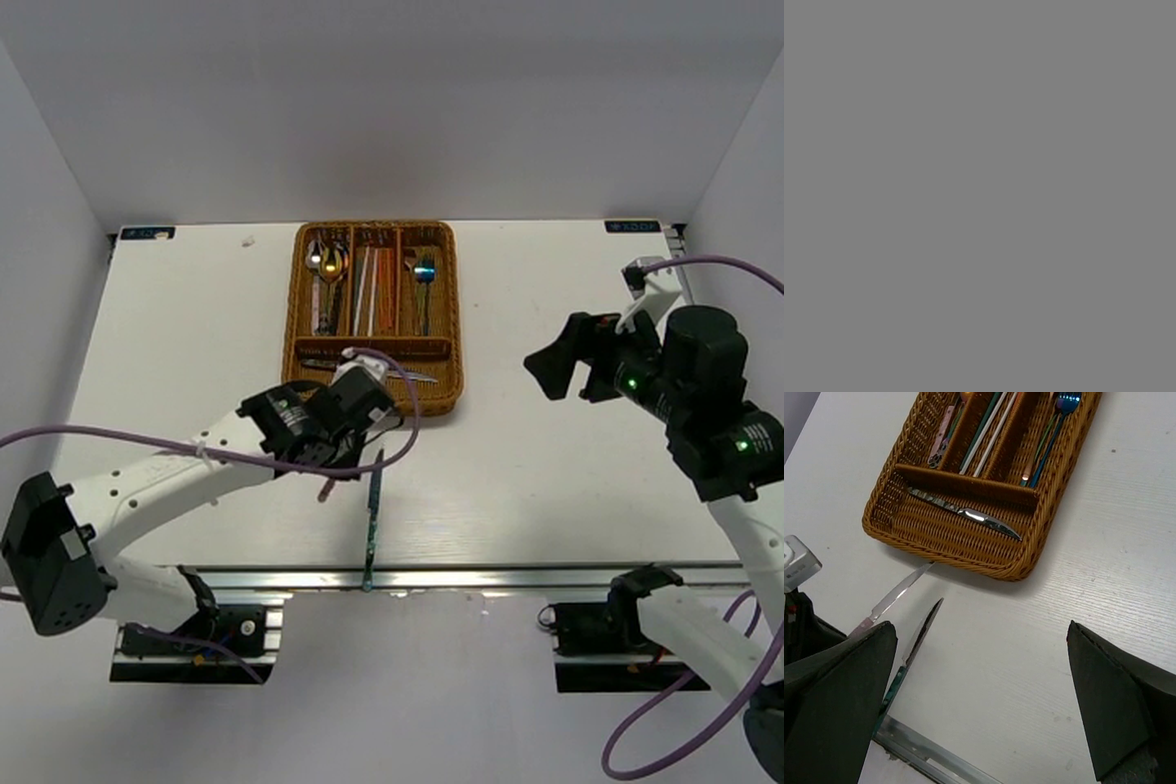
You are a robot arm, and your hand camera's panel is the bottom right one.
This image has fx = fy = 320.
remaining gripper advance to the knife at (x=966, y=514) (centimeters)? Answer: 33cm
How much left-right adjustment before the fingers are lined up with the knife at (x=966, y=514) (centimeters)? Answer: Left 4cm
